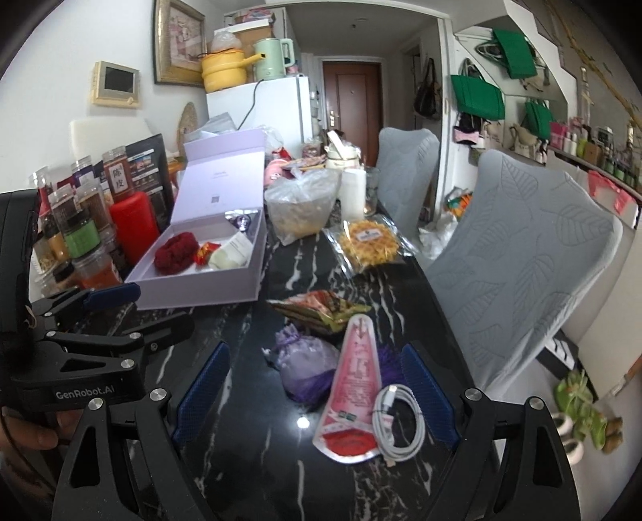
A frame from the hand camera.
<question>From the camera's viewpoint, is point (495,104) closer in than the open box at pixel (241,277)? Write 1 for yes and 0 for no.</question>
<answer>0</answer>
<question>what depth is the bench at pixel (249,401) at
[millimeters] Leave out the unit.</question>
<answer>223</answer>
<question>Would you say the pink pouch at pixel (355,385) or point (259,194) is farther from the camera?</question>
<answer>point (259,194)</answer>
